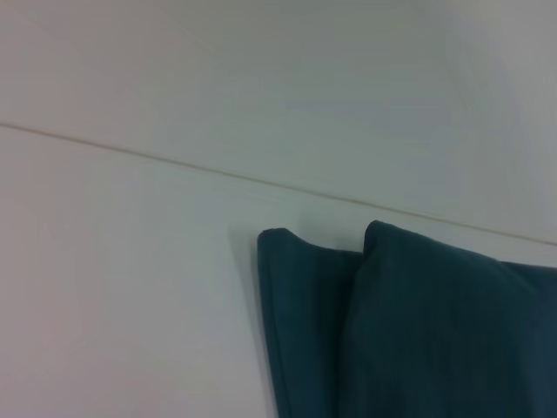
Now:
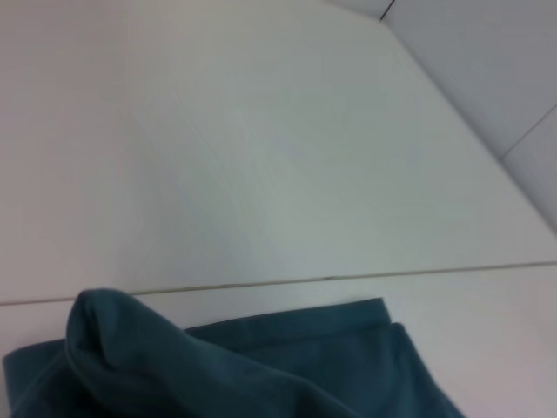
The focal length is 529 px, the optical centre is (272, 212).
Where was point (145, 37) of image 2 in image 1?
[464, 21]
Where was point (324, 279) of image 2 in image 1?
out of view
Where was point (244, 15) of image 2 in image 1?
[548, 18]
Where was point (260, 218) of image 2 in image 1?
out of view
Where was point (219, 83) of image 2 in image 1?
[540, 68]
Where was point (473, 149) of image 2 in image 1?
out of view
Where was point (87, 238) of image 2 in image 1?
[447, 170]
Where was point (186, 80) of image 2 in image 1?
[508, 60]
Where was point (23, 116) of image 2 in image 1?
[375, 63]
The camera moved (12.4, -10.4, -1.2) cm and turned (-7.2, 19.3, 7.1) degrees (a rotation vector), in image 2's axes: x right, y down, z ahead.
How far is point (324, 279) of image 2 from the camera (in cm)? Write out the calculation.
In image 1: out of view, so can't triangulate
Estimated depth: about 49.5 cm
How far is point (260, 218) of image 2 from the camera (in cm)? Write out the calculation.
In image 1: out of view, so can't triangulate
Estimated depth: about 50.7 cm
